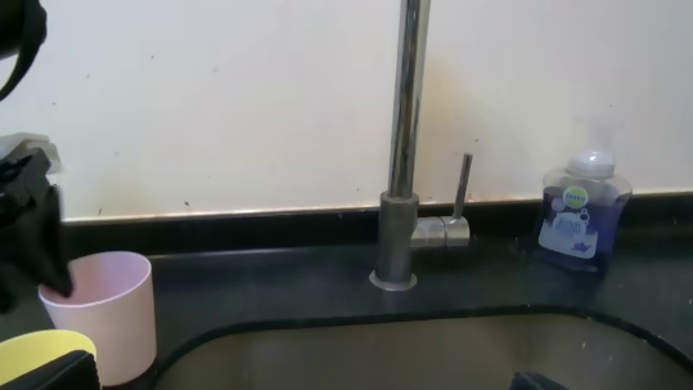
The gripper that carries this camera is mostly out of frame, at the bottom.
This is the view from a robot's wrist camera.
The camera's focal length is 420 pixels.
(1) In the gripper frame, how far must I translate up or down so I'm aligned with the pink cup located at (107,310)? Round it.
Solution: It's 10 centimeters down in the gripper's frame.
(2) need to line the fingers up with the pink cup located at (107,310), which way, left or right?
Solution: Easy: left.
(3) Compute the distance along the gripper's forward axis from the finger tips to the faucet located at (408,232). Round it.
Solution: It's 29 centimeters.
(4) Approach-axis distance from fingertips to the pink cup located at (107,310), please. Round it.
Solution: 15 centimeters ahead.
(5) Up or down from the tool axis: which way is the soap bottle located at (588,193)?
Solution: Shift down.
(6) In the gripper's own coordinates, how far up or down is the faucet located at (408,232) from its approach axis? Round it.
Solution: Move 11 centimeters down.
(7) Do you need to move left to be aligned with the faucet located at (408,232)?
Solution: no
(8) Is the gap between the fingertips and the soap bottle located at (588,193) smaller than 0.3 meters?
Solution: no
